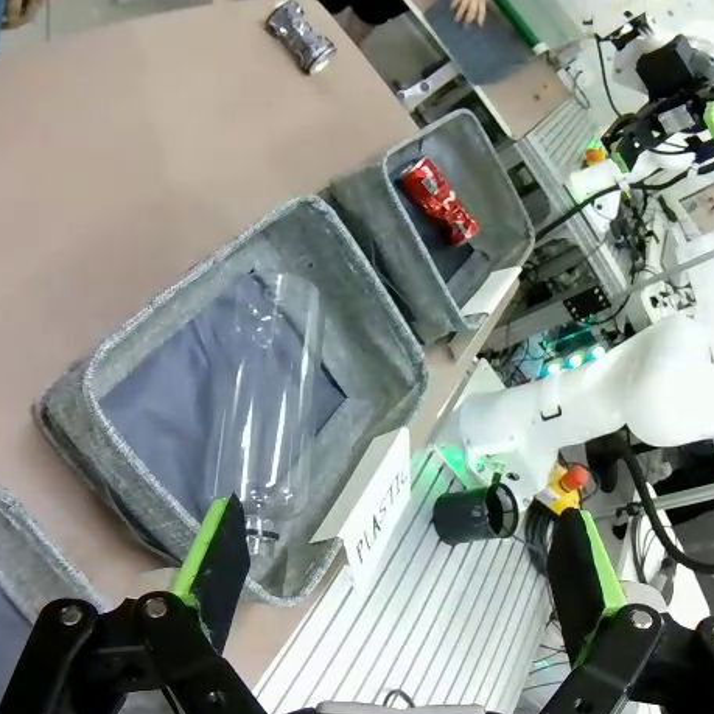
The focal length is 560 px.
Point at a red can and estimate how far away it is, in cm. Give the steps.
Pixel: (437, 199)
Edge pixels: (409, 168), (470, 237)
Span in the image = sqrt((470 - 409)^2 + (237 - 168)^2) = 92 px
Real span ≈ 12.7 cm
Depth = focal length * real span / span in the image = 560 * 12.7 / 92 = 77.3 cm
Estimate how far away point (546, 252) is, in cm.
196.6
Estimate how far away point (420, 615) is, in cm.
74.6
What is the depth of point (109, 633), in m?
0.091
